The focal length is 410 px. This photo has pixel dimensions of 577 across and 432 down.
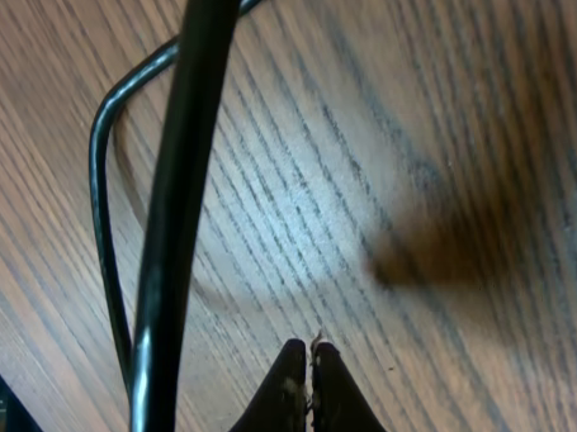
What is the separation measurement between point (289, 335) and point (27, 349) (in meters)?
0.159

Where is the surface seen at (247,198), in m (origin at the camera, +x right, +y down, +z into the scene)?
(-0.011, -0.005, 0.113)

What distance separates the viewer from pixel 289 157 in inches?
4.04

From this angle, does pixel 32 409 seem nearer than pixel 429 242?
No

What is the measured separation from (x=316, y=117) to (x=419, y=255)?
0.041 metres

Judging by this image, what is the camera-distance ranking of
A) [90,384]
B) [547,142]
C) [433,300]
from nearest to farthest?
[547,142], [433,300], [90,384]

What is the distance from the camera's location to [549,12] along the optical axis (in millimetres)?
68

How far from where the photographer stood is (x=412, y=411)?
119mm

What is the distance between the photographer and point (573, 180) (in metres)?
0.077

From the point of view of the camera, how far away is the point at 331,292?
0.114 meters

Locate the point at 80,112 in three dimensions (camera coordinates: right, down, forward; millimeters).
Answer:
(-63, -32, 128)

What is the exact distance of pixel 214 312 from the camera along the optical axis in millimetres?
139

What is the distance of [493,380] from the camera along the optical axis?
0.337 feet

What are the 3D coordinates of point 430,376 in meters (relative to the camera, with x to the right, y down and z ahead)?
(0.039, 0.045, 0.111)

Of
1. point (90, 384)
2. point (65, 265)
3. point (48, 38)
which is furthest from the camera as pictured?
point (90, 384)

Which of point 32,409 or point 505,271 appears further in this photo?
point 32,409

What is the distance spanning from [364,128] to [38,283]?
0.526 ft

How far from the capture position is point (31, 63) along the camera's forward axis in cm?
12.9

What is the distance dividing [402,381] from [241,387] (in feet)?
0.201

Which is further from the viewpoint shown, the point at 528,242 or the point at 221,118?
the point at 221,118

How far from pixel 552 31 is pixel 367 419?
0.072 m

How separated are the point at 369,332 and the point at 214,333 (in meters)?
0.057

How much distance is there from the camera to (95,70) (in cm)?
11.9
